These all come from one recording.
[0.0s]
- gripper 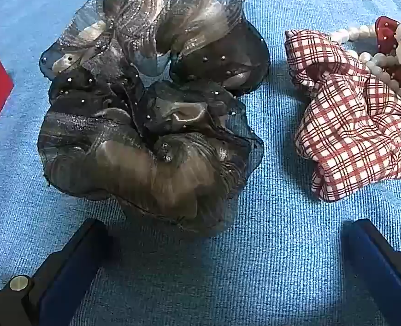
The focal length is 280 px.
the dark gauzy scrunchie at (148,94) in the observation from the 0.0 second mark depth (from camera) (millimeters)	101
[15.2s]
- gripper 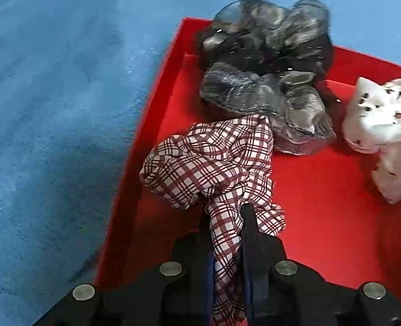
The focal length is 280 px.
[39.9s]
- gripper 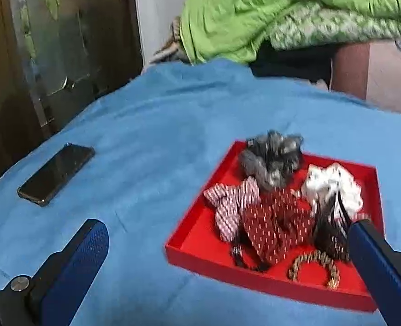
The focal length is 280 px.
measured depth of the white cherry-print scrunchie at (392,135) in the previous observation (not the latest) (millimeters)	134
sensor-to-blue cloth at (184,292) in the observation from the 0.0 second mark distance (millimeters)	98
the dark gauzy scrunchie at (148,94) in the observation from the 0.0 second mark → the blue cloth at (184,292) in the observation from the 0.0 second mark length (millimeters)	74
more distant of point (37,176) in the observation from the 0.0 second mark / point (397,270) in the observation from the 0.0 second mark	point (37,176) in the observation from the 0.0 second mark
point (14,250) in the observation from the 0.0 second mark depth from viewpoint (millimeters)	110
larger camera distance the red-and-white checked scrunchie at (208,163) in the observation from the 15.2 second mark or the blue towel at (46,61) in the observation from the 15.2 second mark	blue towel
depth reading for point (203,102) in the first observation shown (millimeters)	101
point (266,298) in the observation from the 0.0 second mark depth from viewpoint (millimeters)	93
